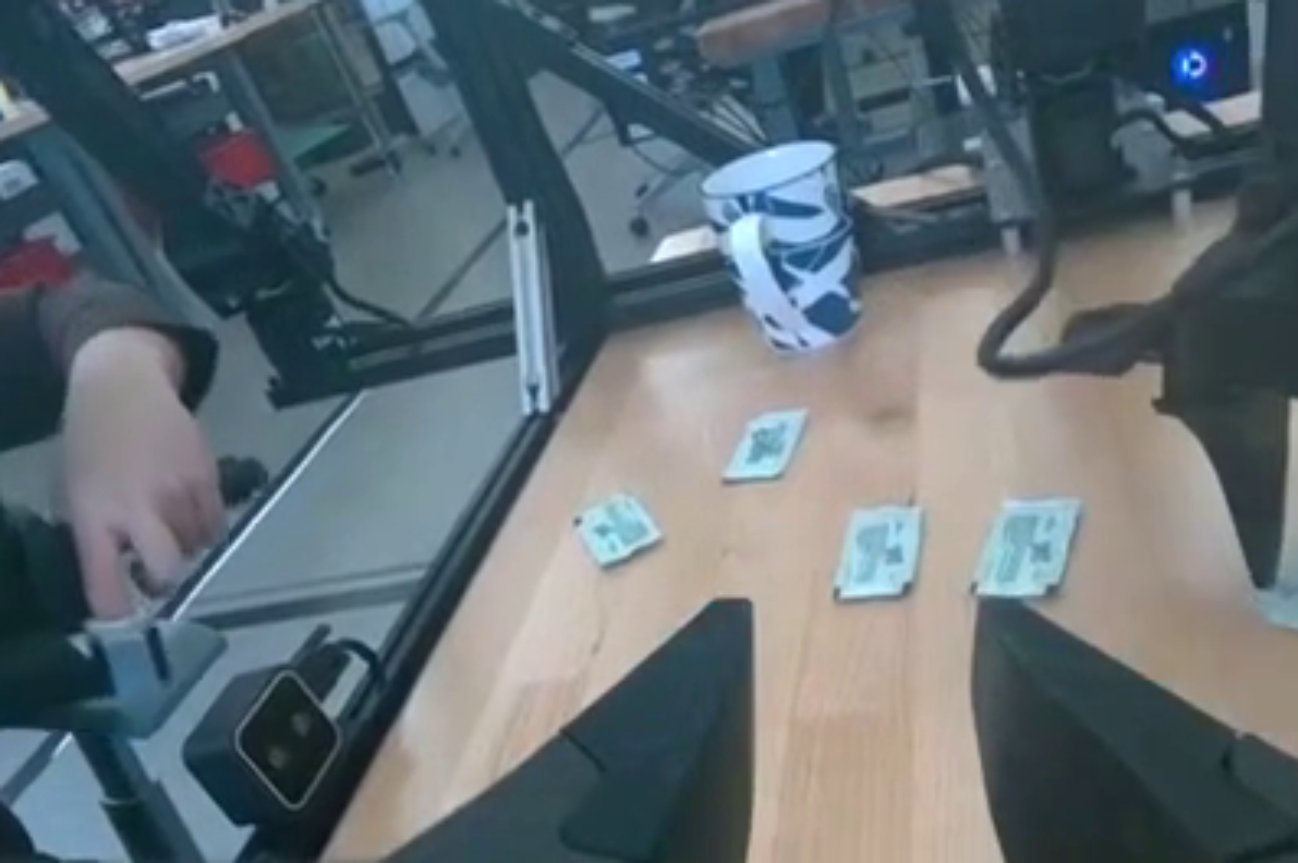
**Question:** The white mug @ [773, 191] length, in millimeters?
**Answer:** Approx. 124 millimeters

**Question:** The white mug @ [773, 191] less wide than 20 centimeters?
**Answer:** Yes

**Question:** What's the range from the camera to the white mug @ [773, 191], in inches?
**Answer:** Approx. 24.0 inches

